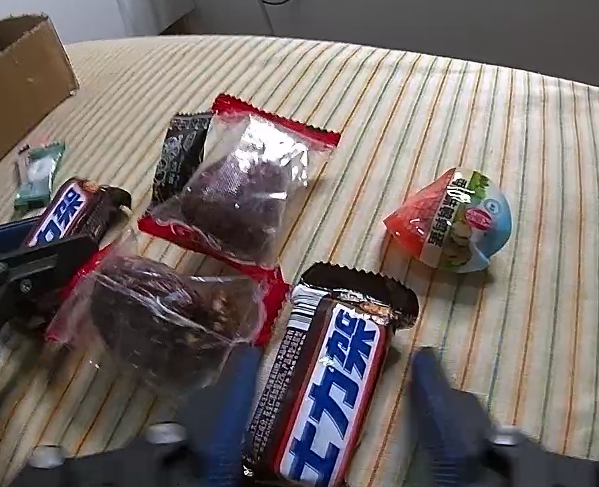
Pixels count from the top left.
1. How far off is point (151, 460) from whoever took this picture?
That's 0.066 meters.
2. What distance separates point (400, 110) from point (150, 318)?
I'd say 0.150 meters.
3. Could you estimate how far point (587, 141) is from the camera?
Depth: 0.165 meters.
4. Estimate how far point (151, 460) lies from point (587, 141) in the physical scene.
I'd say 0.218 meters.
